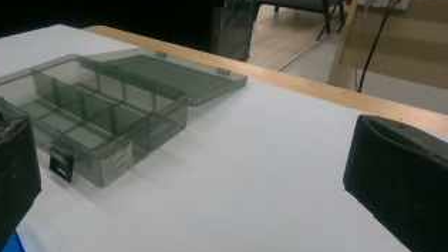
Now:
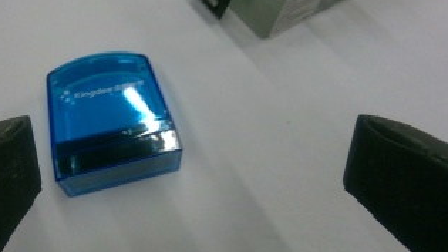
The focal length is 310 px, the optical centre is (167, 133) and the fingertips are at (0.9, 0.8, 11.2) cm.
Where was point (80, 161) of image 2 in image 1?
out of view
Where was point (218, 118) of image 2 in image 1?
[70, 248]
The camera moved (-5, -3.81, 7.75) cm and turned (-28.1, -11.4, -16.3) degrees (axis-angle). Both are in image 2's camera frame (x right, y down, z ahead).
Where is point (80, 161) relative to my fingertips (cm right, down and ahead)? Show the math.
Same point in image 1: out of view, so can't triangulate
Depth: about 11.9 cm
Right of the camera = (x - centre x) * depth / focal length = (80 - 167) * 11.9 / 310 = -3.3 cm
Down from the camera = (y - centre y) * depth / focal length = (161 - 133) * 11.9 / 310 = 1.1 cm
Offset = (right, down, depth) - fingertips = (-3.3, 1.1, 11.9) - (0.9, 0.8, 11.2) = (-4.2, 0.3, 0.7) cm
Between the fingers? maybe
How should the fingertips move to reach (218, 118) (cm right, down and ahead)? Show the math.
Same point in image 1: (70, 248)
Lens distortion: small
Without the rotation = (70, 248) rotated by (28.1, 11.4, 16.3) degrees = (132, 70)
Disparity in x = 132 - 218 = -86 px
Pixels from centre = 132 - 167 = -35 px
Depth = (focal length * move right - pixels from centre * move ahead) / disparity = (310 * (-5) - (-35) * 7.75) / (-86) = (-1550 - (-271.25)) / (-86) = -1278.75 / (-86) = 14.9 cm
Right of the camera = (x - centre x) * depth / focal length = (218 - 167) * 14.9 / 310 = 2.5 cm
Down from the camera = (y - centre y) * depth / focal length = (118 - 133) * 14.9 / 310 = -0.7 cm
Offset = (right, down, depth) - fingertips = (2.5, -0.7, 14.9) - (0.9, 0.8, 11.2) = (1.6, -1.5, 3.7) cm
Between the fingers? no
